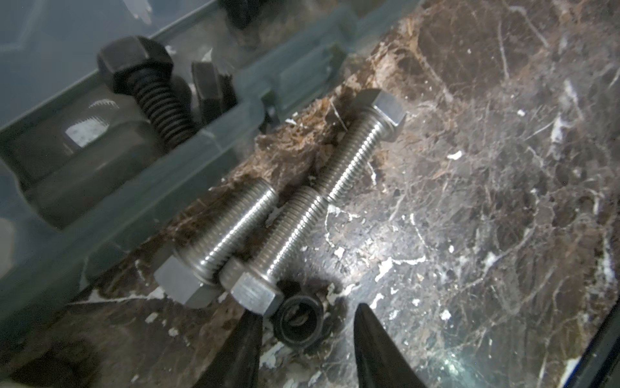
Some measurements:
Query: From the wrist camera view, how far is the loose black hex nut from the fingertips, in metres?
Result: 0.010 metres
